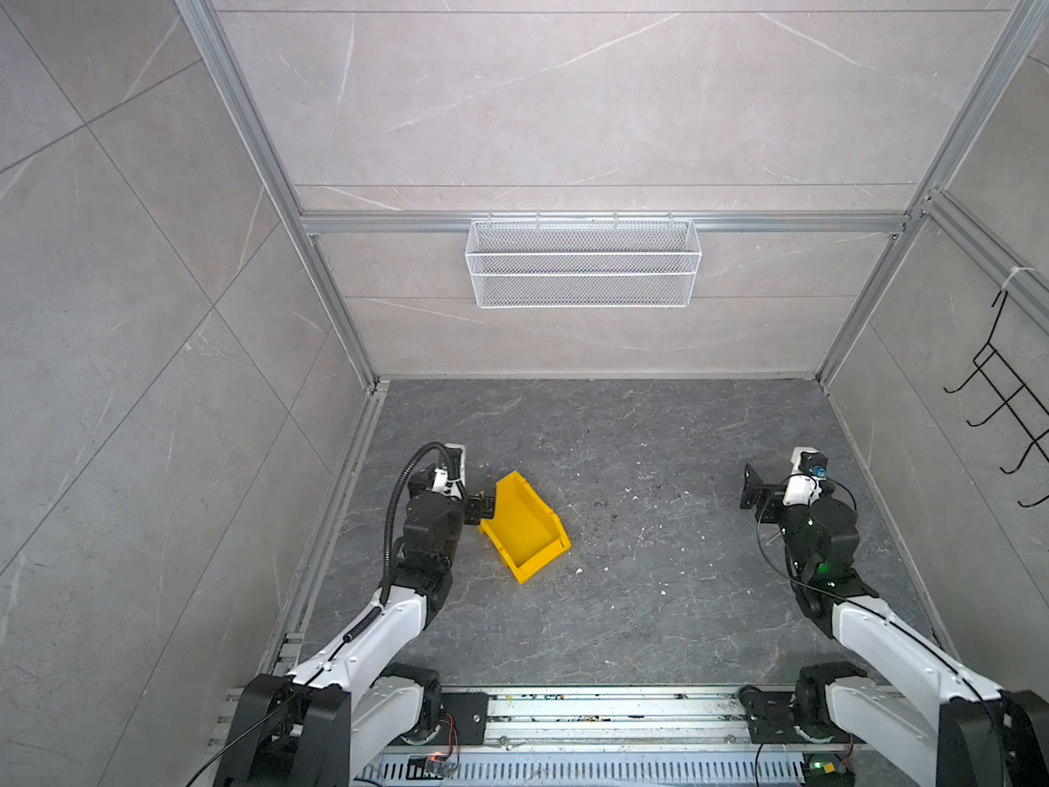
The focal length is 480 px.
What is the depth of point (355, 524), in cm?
97.4
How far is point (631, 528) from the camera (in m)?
0.964
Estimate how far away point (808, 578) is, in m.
0.666
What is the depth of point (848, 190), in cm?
91.2
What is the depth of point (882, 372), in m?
1.067
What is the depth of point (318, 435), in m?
1.025
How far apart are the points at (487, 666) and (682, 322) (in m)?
0.842
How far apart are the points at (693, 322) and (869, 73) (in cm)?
53.6
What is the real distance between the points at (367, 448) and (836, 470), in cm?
106.3
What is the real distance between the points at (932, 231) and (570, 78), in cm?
73.5
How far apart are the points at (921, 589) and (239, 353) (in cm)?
132.2
